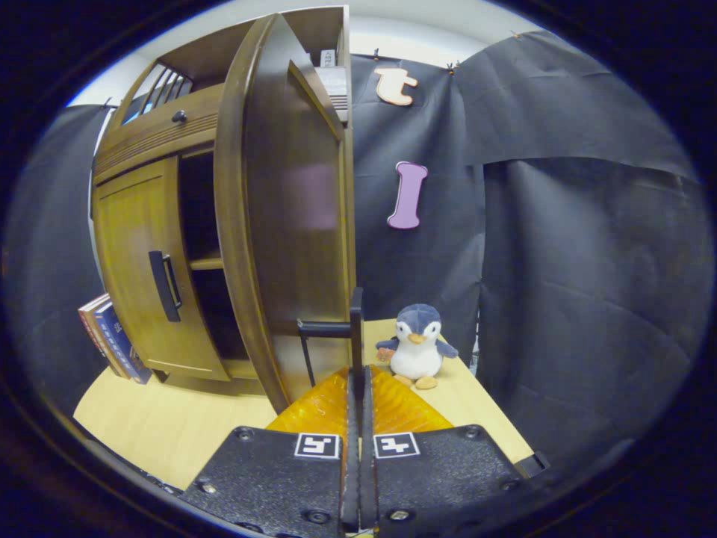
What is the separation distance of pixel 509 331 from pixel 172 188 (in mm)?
1071

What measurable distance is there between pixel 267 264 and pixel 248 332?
0.041m

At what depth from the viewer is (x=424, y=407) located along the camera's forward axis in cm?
8.5

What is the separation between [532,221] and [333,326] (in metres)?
0.754

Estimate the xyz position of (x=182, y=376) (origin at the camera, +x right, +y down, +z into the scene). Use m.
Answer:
(-0.517, 0.352, 0.488)

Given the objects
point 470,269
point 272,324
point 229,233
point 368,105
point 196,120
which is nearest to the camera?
point 229,233

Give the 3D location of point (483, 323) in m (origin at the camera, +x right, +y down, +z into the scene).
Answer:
(0.582, 0.286, 0.973)

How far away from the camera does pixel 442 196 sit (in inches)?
36.69

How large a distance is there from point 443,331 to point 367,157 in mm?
953

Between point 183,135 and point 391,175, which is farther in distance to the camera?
point 391,175

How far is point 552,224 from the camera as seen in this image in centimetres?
51.5

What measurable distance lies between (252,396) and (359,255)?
2.273 feet

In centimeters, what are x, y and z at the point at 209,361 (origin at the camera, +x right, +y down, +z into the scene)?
(-32.1, 22.3, 40.4)

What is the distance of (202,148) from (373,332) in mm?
781

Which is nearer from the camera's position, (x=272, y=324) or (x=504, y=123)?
(x=272, y=324)

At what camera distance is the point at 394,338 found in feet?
1.999

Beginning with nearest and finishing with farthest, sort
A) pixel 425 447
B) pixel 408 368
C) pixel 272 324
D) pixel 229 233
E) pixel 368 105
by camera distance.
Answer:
pixel 425 447
pixel 229 233
pixel 272 324
pixel 408 368
pixel 368 105

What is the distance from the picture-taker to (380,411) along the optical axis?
85 millimetres

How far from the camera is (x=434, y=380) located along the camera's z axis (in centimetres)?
50.5

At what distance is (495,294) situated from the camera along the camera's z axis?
0.872 metres

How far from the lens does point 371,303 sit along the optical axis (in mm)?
1022

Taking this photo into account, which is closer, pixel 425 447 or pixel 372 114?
pixel 425 447

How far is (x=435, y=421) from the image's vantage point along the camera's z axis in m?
0.073
